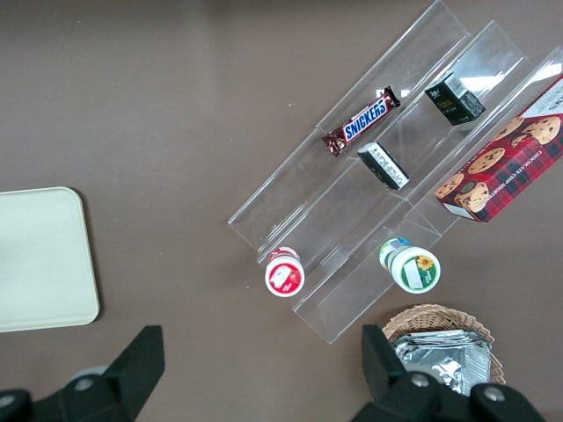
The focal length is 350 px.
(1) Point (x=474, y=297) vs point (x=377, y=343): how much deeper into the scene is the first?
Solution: 527mm
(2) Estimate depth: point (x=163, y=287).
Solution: 636mm
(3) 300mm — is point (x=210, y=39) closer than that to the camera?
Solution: nope
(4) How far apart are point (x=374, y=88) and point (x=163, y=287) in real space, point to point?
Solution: 512mm
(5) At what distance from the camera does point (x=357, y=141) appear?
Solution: 583mm
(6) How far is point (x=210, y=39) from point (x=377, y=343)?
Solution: 591mm
